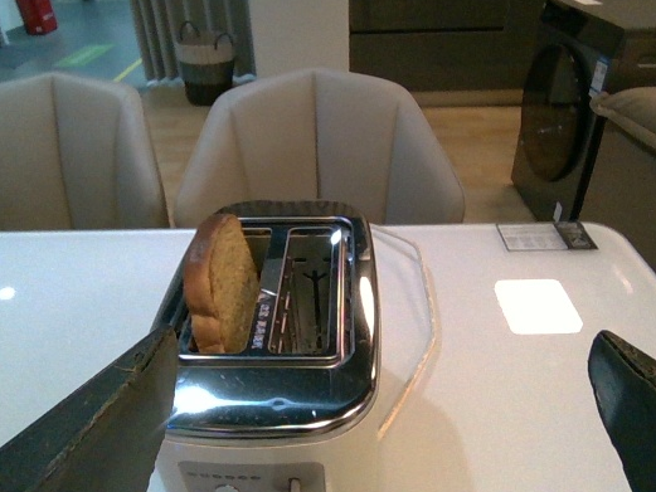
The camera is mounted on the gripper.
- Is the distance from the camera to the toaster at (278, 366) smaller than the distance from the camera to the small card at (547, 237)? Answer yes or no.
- Yes
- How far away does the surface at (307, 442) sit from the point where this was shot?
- 26.9 centimeters
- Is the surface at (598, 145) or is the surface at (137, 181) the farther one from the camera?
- The surface at (598, 145)
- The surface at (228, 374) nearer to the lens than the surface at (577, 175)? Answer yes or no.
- Yes
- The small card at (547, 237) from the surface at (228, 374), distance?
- 59.5 centimeters
